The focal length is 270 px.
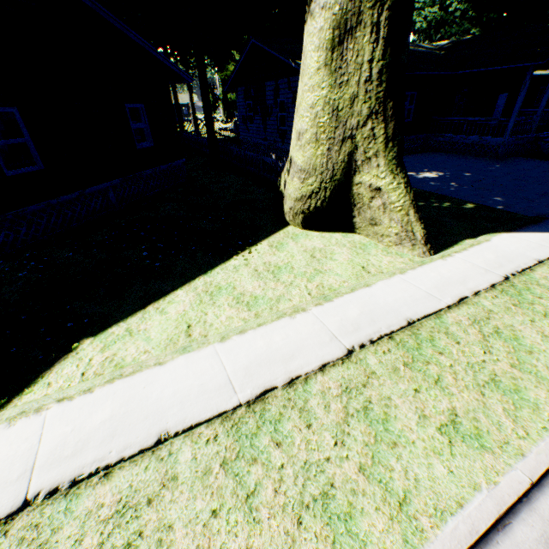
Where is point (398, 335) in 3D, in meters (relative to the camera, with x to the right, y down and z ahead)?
(1.96, 0.97, 4.34)

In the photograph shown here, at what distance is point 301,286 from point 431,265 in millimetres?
2959

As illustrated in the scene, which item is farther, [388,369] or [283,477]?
[388,369]

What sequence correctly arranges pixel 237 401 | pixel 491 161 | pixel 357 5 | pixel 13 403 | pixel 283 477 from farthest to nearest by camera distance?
pixel 491 161 > pixel 357 5 > pixel 13 403 > pixel 237 401 > pixel 283 477

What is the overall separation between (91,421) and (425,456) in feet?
12.7

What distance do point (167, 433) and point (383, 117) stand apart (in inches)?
296

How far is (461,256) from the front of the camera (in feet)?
21.0

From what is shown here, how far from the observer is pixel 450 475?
8.91 ft

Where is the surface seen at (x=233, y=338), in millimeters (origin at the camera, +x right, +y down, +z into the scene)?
(-663, 1039, 4465)

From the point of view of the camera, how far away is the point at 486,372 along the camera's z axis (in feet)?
12.1

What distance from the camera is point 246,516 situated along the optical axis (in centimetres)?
252

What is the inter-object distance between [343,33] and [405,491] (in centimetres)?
833

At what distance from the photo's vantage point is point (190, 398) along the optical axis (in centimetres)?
358

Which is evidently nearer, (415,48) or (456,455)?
(456,455)

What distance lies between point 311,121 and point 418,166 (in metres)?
10.8

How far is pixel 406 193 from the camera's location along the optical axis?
670 centimetres

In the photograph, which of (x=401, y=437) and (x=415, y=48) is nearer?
(x=401, y=437)

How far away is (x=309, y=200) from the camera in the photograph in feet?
25.7

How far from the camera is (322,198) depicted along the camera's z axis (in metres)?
7.67

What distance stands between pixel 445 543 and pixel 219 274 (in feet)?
17.6

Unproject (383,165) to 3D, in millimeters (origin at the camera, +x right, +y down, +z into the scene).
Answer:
(2699, -2678, 6773)

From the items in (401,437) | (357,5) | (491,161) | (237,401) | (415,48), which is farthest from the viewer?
(415,48)

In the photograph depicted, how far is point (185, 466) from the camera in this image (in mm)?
2895
